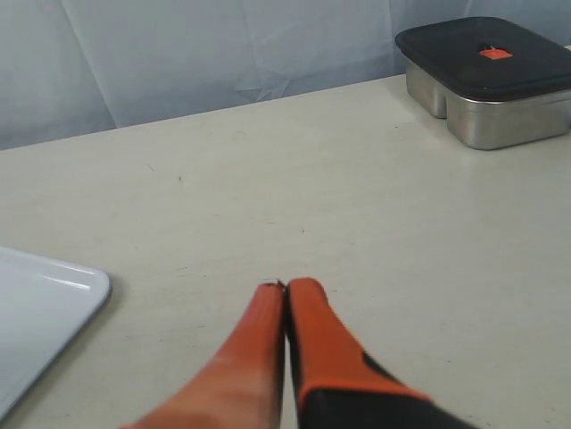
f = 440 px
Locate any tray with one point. (40, 308)
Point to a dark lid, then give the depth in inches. (486, 85), 17.4in
